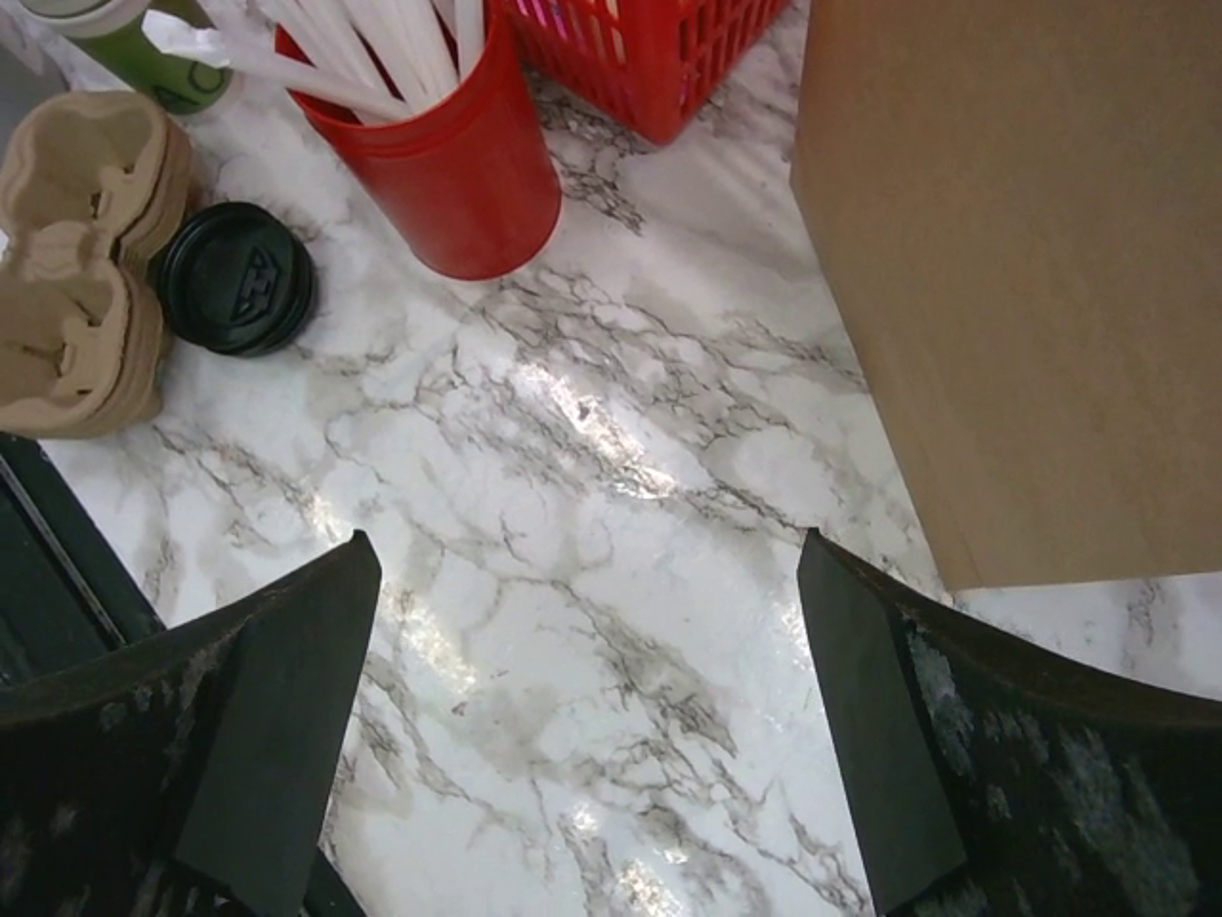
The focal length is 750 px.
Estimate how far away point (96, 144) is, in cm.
47.8
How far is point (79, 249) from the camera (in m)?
0.43
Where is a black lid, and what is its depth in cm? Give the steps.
Pixel: (235, 281)
Edge pixels: (179, 229), (290, 340)
Apparent span = sqrt((290 - 179)^2 + (340 - 229)^2) = 157 px
Real span ≈ 10.0 cm
Distance from the camera = focal length * real span / apparent span = 750 * 10.0 / 157 = 47.8 cm
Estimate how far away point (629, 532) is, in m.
0.43
